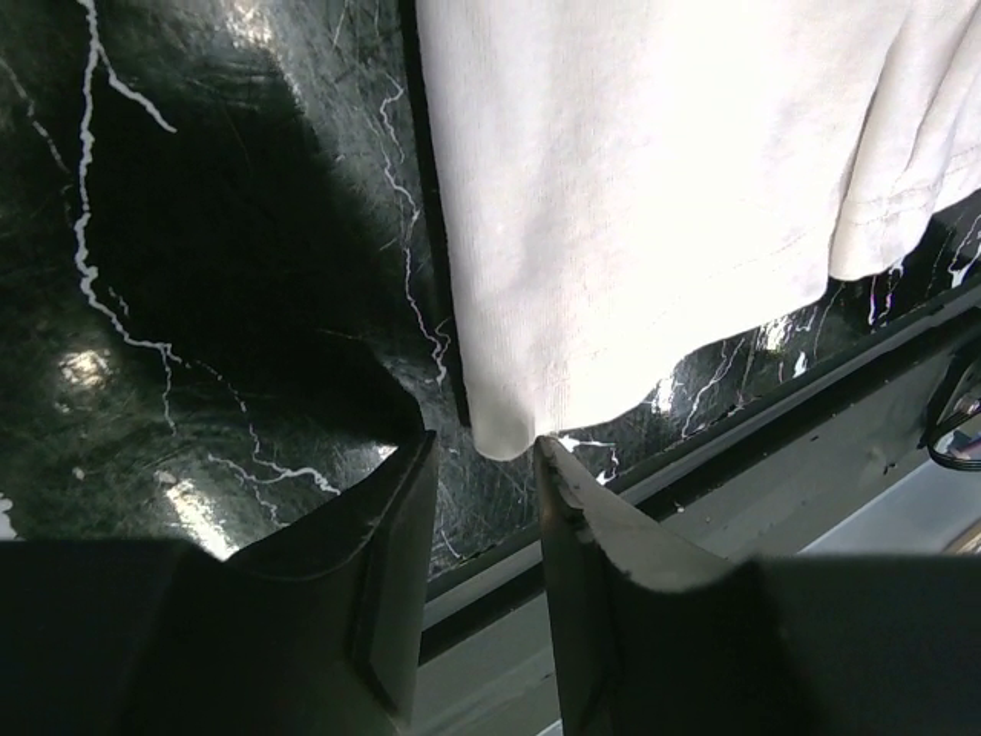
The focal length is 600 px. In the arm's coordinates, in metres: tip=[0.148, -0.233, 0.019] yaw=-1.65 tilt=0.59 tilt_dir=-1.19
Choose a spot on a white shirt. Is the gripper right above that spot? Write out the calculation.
White shirt: at (644, 201)
Where the gripper would land: (477, 441)
Offset right in the image ~ 0.043 m
Offset up in the image ~ 0.056 m
Image right, in the arm's axes = (cos(yaw), sin(yaw)) = (cos(-1.65), sin(-1.65)) = (-0.079, -0.997)
Image up, in the arm's axes = (-sin(yaw), cos(yaw)) = (0.997, -0.079)
Move = offset right * image right + offset up * image up = 0.043 * (-0.079, -0.997) + 0.056 * (0.997, -0.079) = (0.052, -0.047) m
Goal = tip + move = (0.148, -0.233) + (0.052, -0.047) = (0.200, -0.280) m
Length of the move = sqrt(0.052**2 + (-0.047)**2) = 0.070 m
Lined up (within 0.02 m)? 0.070 >= 0.02, so no
